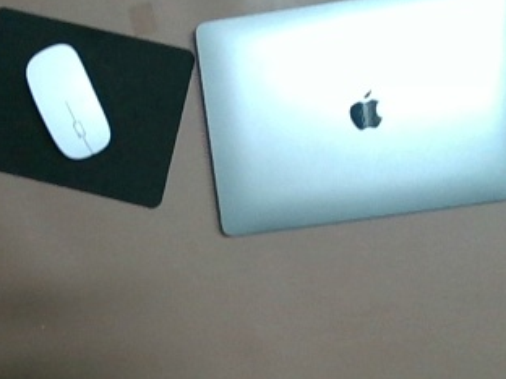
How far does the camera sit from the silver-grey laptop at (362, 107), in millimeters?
The depth is 610 mm.
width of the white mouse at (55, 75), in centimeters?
Approximately 5.5 cm.
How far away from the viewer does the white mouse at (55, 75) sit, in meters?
It's roughly 0.611 m from the lens.
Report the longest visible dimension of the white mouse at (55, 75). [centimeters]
Roughly 11.3 cm.
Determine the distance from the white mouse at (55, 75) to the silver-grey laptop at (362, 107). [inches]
11.8 in
